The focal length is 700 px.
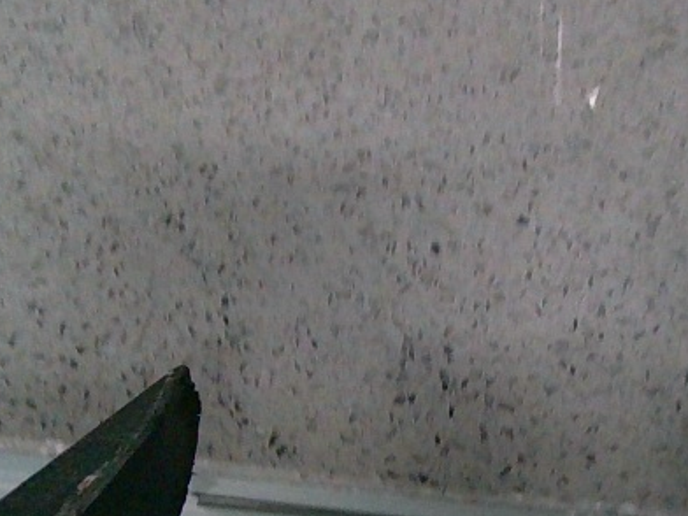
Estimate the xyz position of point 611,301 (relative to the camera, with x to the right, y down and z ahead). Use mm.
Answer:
(61, 10, 154)

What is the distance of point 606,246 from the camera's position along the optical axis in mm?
160

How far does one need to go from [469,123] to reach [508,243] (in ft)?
0.119

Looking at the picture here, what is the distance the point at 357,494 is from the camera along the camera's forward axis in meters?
0.144

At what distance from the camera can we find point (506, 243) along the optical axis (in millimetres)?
164

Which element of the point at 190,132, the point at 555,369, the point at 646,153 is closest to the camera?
the point at 555,369

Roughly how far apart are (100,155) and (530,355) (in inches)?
4.81

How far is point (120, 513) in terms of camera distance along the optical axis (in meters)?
0.080

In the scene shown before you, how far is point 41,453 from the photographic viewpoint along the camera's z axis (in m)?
0.158

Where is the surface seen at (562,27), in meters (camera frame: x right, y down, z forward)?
(0.062, -0.066, 0.192)

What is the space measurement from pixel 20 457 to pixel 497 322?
0.353ft

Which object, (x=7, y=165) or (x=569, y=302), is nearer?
(x=569, y=302)

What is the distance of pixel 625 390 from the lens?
0.146 m

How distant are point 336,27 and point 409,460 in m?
0.123

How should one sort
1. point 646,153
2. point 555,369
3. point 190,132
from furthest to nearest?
point 190,132 → point 646,153 → point 555,369

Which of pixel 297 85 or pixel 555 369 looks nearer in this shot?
pixel 555 369

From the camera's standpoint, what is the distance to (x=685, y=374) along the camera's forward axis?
0.476ft

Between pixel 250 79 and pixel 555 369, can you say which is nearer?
pixel 555 369

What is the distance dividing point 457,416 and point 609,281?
47 millimetres

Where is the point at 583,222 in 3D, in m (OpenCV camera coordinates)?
(0.058, -0.009, 0.164)

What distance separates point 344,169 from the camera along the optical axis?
0.179 metres

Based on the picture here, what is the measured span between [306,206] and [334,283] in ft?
0.074

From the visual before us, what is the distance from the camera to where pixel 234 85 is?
19.6cm
